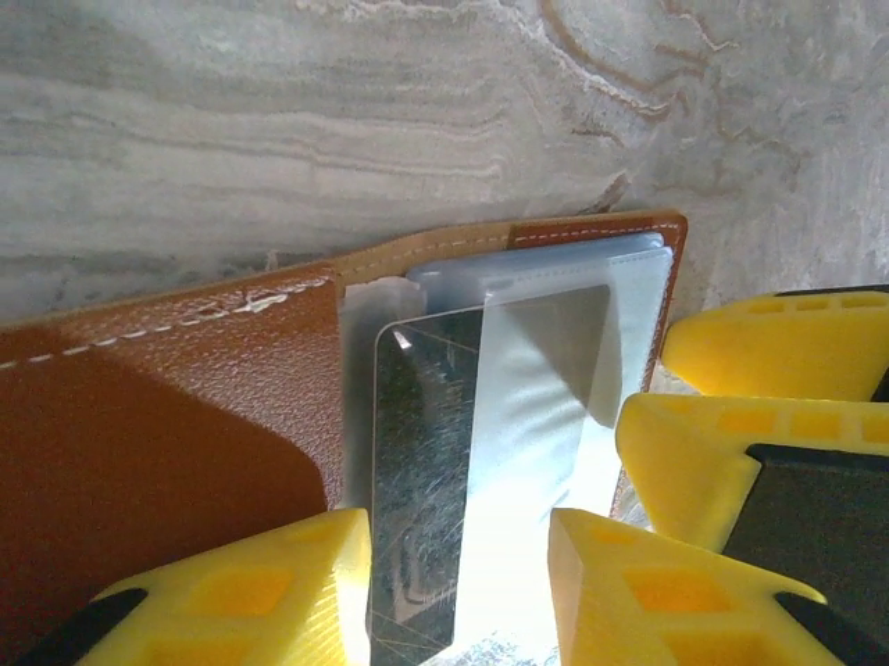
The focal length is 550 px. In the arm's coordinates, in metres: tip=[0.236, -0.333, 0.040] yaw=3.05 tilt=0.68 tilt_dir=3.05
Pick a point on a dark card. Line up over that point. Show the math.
Dark card: pixel (424, 472)
Where the gripper would land: (422, 504)
Offset right in the image ≈ 0.000 m
Offset up in the image ≈ 0.007 m
Image right, in the arm's axes = (cos(yaw), sin(yaw)) = (cos(3.05), sin(3.05)) = (-0.996, 0.091)
Image up, in the arm's axes = (-sin(yaw), cos(yaw)) = (-0.091, -0.996)
Move = offset right × image right + offset up × image up = 0.000 × (-0.996, 0.091) + 0.007 × (-0.091, -0.996) = (-0.001, -0.007) m
Goal = tip + move = (0.236, -0.333) + (-0.001, -0.007) = (0.235, -0.340) m
Length of the move = √((-0.001)² + (-0.007)²) = 0.007 m
Lined up already (within 0.02 m)? 0.007 < 0.02, so yes
